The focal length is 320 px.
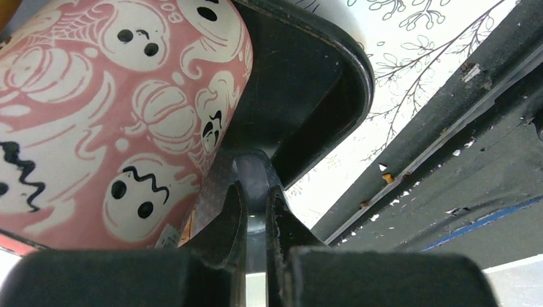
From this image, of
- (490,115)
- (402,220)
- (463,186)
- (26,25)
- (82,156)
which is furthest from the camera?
(402,220)

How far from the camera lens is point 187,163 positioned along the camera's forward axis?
10.2 centimetres

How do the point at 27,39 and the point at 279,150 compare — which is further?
the point at 279,150

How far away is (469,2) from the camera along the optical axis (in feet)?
0.38

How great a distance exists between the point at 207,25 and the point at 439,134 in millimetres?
152

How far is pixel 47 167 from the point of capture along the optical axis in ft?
0.24

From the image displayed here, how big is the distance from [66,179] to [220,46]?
0.236ft

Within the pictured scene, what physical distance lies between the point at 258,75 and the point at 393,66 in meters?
0.07

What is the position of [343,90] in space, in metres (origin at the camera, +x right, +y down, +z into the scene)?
(0.035, -0.031, 0.155)

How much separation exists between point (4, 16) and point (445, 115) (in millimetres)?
205

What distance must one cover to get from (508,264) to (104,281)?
33.9 cm

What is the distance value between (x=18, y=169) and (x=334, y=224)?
0.29m

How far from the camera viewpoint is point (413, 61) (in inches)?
5.58

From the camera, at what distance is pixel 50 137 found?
75 mm

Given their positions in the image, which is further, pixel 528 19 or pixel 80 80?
pixel 528 19

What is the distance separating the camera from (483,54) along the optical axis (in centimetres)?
15.0

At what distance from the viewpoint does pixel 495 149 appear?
172 millimetres

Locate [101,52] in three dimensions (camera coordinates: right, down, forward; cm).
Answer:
(-5.0, -3.0, 9.1)

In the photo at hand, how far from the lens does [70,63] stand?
8.6cm

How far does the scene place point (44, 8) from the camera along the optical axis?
0.10 m

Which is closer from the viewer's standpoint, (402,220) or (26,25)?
(26,25)

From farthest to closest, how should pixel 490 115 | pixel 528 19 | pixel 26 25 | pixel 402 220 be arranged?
1. pixel 402 220
2. pixel 490 115
3. pixel 528 19
4. pixel 26 25

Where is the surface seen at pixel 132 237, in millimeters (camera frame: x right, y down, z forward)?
(-37, 23, 83)
